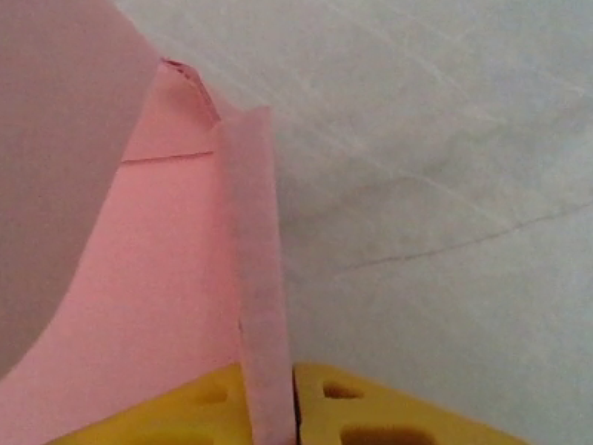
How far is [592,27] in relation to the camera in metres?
0.101

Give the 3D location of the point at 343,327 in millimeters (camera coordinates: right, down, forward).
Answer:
(8, 19, 108)

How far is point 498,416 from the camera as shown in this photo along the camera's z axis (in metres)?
0.105

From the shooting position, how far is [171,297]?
0.109 metres

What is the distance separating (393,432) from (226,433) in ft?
0.067

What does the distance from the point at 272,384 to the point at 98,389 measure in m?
0.055

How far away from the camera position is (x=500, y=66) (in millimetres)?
103

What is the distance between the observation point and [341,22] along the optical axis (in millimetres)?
106

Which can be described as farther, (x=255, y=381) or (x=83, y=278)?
(x=83, y=278)

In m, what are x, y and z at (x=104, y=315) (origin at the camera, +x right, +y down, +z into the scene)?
(-0.037, 0.018, 0.111)

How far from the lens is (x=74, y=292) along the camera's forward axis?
0.366ft

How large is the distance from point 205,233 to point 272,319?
3.9 cm

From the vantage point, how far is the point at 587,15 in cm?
10.1

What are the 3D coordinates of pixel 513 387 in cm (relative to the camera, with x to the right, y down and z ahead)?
(3.7, 2.8, 10.4)

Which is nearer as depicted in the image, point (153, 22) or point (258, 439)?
point (258, 439)

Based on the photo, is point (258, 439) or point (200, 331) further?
point (200, 331)

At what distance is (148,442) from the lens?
7.2 centimetres

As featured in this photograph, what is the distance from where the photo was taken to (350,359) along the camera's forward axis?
10.8cm

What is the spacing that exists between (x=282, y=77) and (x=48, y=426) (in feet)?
0.265

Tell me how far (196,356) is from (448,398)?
4.6cm
